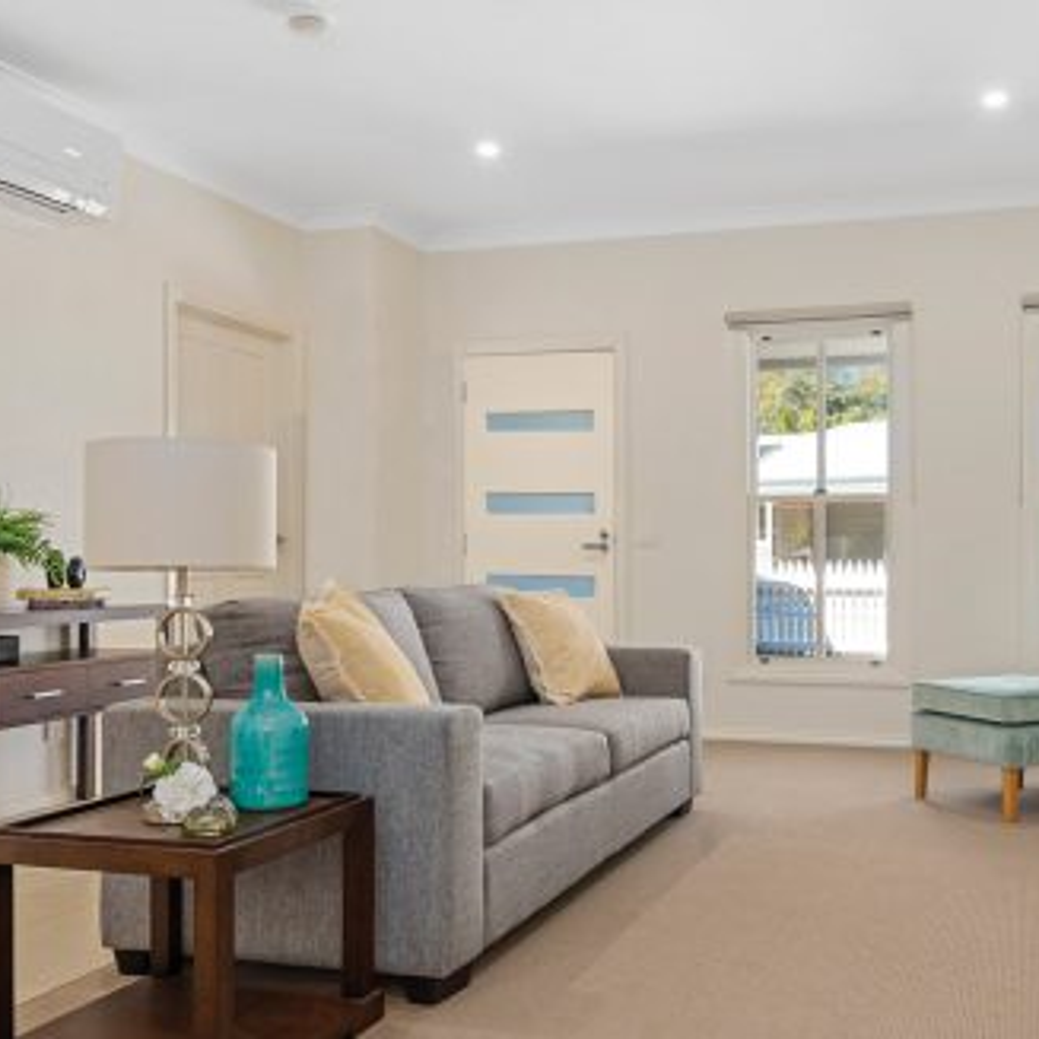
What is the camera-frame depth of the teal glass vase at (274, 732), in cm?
251.4
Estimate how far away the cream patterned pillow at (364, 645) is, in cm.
311.3
